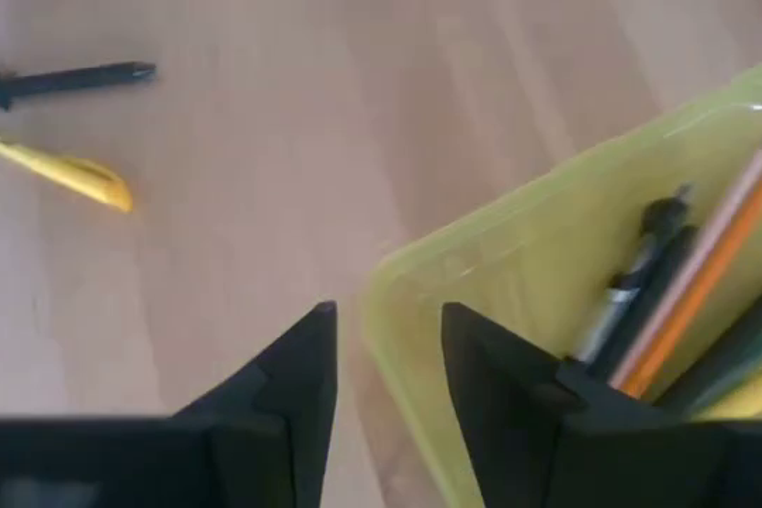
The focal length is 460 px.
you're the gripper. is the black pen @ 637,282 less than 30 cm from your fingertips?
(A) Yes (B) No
A
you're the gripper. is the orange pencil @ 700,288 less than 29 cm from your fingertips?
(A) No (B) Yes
B
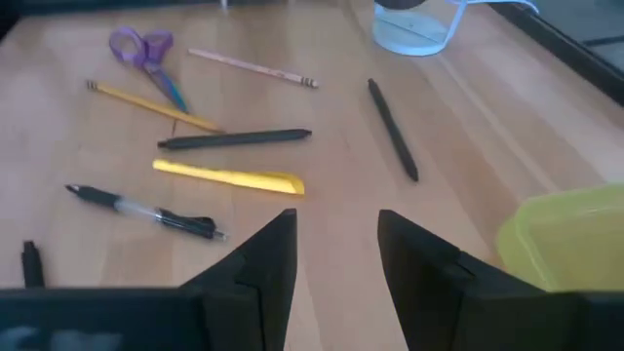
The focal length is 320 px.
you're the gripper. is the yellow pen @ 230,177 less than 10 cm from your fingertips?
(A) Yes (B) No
B
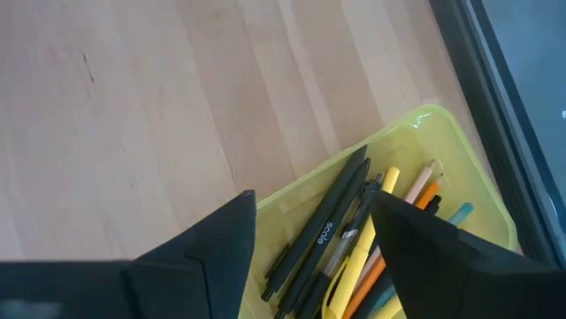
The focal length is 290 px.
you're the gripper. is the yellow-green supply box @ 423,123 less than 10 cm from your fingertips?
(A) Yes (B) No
B
